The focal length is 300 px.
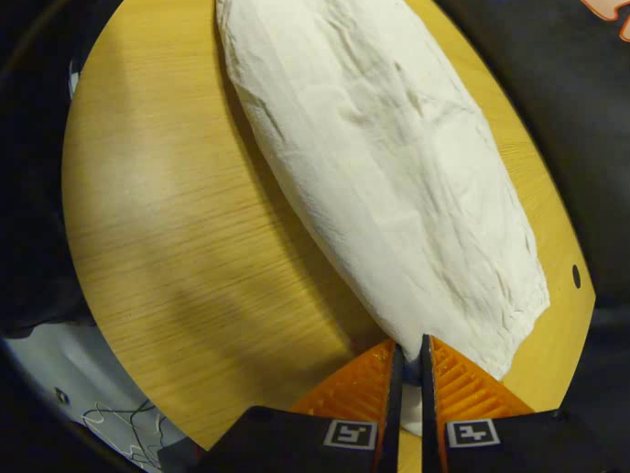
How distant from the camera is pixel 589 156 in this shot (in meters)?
0.417

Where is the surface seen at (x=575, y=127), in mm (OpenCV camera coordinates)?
(563, -281, 420)

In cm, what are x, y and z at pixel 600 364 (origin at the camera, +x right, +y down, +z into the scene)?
(66.2, 40.6, 40.6)

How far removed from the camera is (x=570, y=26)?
0.287 metres

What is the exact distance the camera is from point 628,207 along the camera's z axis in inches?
14.37

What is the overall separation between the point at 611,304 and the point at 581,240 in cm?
24.0

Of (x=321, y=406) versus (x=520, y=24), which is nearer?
(x=321, y=406)

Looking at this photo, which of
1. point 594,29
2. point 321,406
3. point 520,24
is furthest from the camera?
point 520,24

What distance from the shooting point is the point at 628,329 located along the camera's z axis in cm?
39.4

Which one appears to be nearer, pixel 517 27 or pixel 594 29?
pixel 594 29

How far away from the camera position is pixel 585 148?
0.417m

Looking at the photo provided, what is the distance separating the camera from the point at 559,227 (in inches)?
17.90

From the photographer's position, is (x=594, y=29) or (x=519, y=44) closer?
(x=594, y=29)

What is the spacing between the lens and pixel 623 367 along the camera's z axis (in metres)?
0.344

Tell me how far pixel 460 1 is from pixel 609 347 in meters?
1.140

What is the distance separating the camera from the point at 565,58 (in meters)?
0.356

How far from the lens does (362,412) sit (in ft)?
0.259

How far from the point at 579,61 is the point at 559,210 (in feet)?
1.371

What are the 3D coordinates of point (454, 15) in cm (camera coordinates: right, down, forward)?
(30.1, -66.2, 49.5)

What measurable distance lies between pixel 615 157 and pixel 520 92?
30.0 centimetres

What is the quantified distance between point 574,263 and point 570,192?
0.202 m

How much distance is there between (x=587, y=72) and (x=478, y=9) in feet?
1.092

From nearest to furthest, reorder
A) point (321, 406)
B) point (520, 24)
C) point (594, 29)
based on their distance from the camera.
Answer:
point (321, 406), point (594, 29), point (520, 24)
